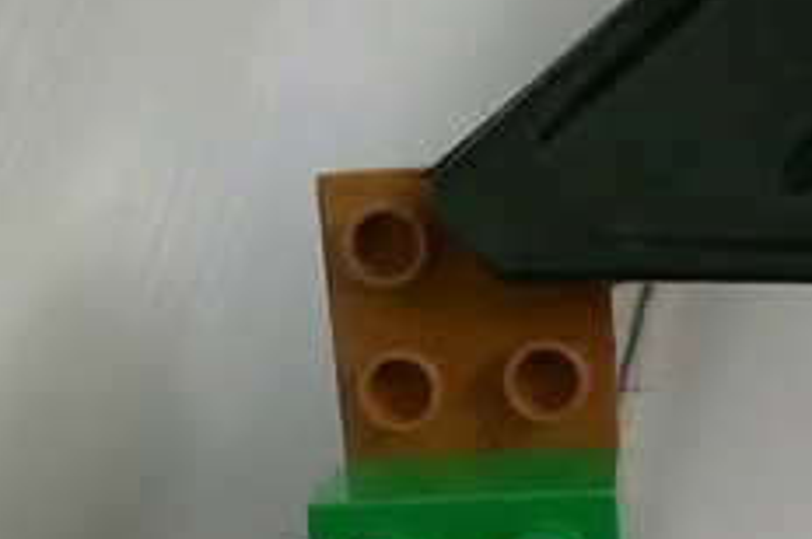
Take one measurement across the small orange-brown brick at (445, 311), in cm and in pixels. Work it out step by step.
Real size: about 3.0 cm
Edges: (334, 316), (607, 306)
Size in the image = sqrt((607 - 334)^2 + (316 - 306)^2) = 273 px
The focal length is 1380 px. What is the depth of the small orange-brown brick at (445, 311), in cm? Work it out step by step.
Distance from the camera = focal length * real size / size in the image = 1380 * 3.0 / 273 = 15.2 cm
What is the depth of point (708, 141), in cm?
13.7
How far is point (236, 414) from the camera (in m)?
0.28
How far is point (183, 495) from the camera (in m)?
0.27
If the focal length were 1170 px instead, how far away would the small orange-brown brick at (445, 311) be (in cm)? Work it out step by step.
Distance from the camera = focal length * real size / size in the image = 1170 * 3.0 / 273 = 12.9 cm
